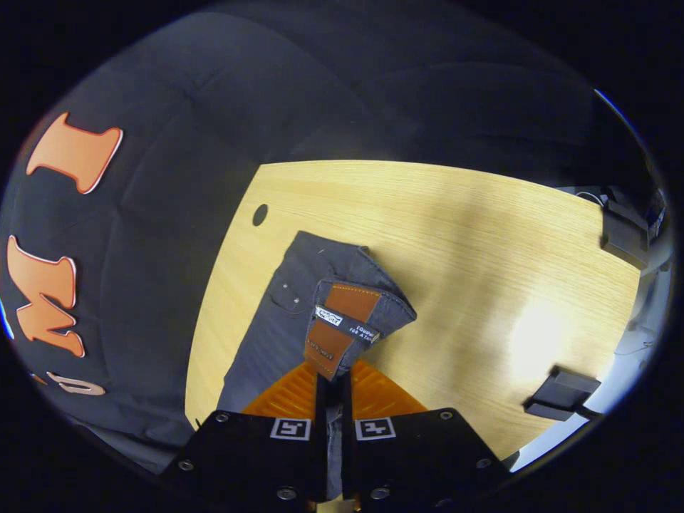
- Could you tell me how far apart the surface at <184, 263> and the surface at <352, 249> really are (millimetres)?
- 445 mm
- Could you figure out which of the surface at <352, 249> and the surface at <483, 308> is farther away?
- the surface at <352, 249>
- does the surface at <420, 201> sit further than 200 mm away from the lens
Reply YES or NO.
- YES
- What's farther from the viewpoint: the surface at <176, 312> or the surface at <216, 397>?
- the surface at <176, 312>
- how far is it the surface at <176, 312> to the surface at <420, 201>
I need it in millimetres.
- 652 mm
- What's the distance from my viewpoint to the surface at <184, 263> (millimetres)?
- 478 mm
- What's the camera depth reading for the surface at <225, 319> (millimetres)?
- 449 mm
